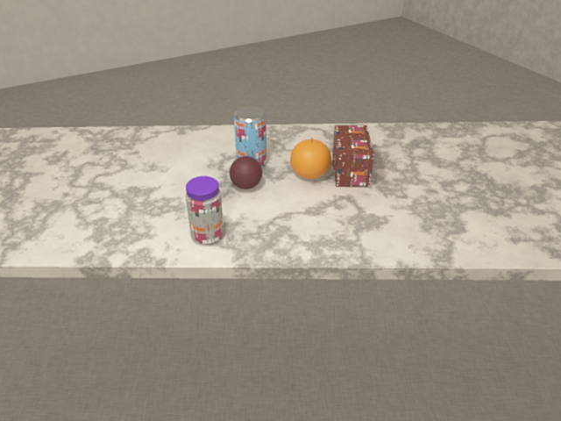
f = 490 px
the surface at (66,307) camera distance (meters): 1.68
direct distance the surface at (135,321)–the surface at (246,151) (meters): 0.91
the box at (352,156) camera distance (meters): 0.95
direct distance the jar at (204,210)–the box at (352,156) (meters): 0.32
3D distance between the ball at (245,172) and the surface at (169,224) (meters): 0.18
